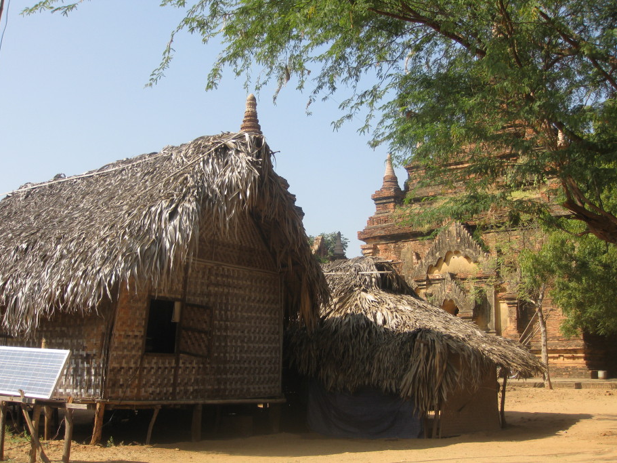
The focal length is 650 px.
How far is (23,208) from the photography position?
1037 cm

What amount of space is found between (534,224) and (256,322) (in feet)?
30.0

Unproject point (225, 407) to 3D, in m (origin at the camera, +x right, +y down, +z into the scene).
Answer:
(-1.26, 2.66, 9.82)

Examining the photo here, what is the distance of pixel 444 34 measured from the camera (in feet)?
28.0

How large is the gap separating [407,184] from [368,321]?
1137cm

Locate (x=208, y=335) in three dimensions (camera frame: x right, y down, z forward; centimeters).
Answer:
(-132, 137, 859)

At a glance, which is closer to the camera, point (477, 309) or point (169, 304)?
point (169, 304)

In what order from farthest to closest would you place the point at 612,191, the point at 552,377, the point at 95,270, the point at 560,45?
the point at 552,377, the point at 612,191, the point at 560,45, the point at 95,270

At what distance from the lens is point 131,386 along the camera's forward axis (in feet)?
25.4

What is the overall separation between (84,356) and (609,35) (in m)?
7.28

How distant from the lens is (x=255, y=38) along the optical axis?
894 centimetres

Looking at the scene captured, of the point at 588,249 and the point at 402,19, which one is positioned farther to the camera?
the point at 588,249

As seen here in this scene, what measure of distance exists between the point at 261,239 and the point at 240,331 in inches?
54.8

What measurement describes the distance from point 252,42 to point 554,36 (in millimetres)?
3985

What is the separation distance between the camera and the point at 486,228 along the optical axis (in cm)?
1801

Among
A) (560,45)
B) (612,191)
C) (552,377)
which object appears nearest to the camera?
(560,45)

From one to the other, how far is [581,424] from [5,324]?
8556mm

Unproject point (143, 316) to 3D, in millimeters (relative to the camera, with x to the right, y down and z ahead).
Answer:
(-2036, 1048, 8011)

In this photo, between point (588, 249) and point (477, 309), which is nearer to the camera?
point (588, 249)

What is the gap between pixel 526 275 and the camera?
1491cm

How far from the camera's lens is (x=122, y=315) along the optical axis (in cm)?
775

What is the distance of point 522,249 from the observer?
1593 cm

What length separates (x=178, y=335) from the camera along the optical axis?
328 inches
